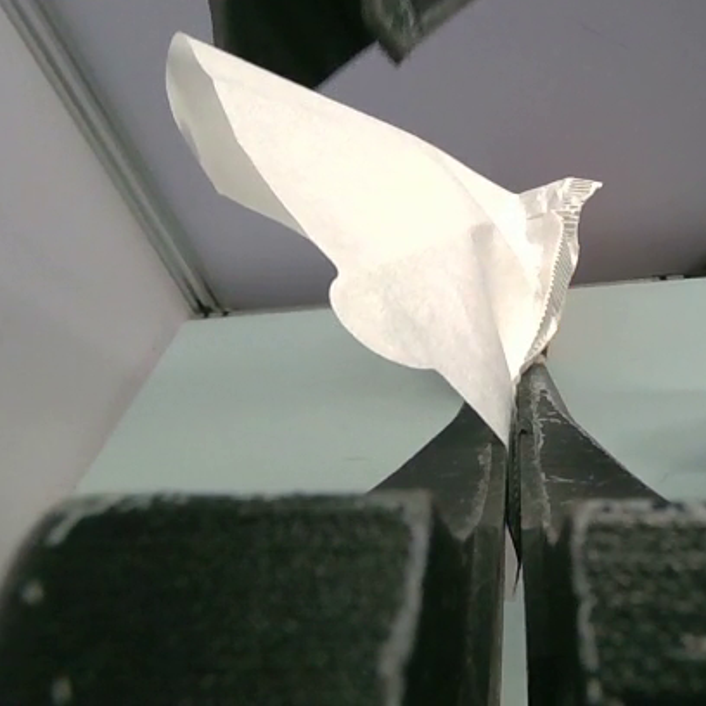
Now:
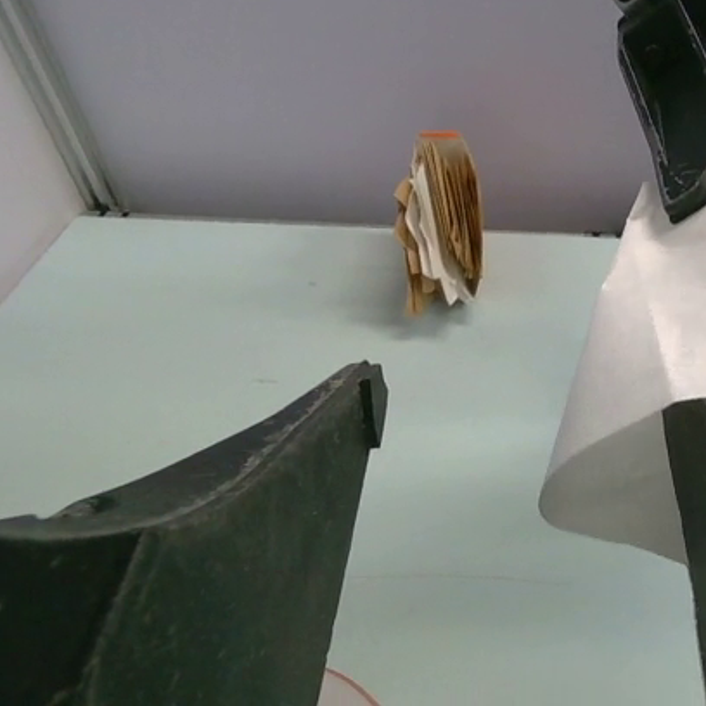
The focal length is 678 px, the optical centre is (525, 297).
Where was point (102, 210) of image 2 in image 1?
[206, 312]
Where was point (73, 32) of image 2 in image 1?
[167, 160]
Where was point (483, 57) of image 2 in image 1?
[528, 125]
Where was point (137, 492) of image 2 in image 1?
on the gripper
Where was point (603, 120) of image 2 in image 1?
[653, 166]
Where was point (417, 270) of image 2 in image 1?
hidden
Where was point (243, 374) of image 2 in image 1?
[335, 455]
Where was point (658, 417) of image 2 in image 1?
moved
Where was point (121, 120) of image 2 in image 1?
[215, 230]
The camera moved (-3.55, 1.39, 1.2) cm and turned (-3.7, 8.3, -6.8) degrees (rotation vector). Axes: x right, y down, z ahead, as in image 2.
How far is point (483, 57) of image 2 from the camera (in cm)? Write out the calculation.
In image 1: (528, 125)
Lens distortion: small
Without the rotation = (528, 125) rotated by (3.7, -8.3, 6.8) degrees = (452, 72)
Parallax in x = 452 - 483 = -31 px
Pixels from centre = 452 - 525 = -73 px
Depth = (focal length * move right - pixels from centre * move ahead) / parallax = (678 * (-3.55) - (-73) * 1.2) / (-31) = (-2406.9 - (-87.6)) / (-31) = -2319.3 / (-31) = 74.8 cm
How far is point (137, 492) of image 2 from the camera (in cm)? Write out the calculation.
In image 1: it moves with the camera, so can't triangulate
Estimated depth ~ 8.2 cm
